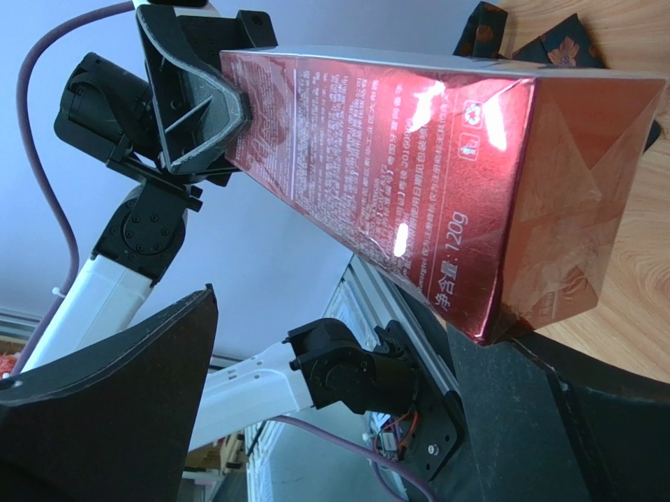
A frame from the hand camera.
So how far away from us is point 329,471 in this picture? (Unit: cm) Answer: That's 65.8 centimeters.
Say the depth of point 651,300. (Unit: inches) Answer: Depth: 12.2 inches.
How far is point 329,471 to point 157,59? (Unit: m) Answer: Close to 0.598 meters.
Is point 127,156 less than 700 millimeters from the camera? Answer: Yes
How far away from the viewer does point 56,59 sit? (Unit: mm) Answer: I'd say 568 millimeters.
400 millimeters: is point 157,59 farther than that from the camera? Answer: No
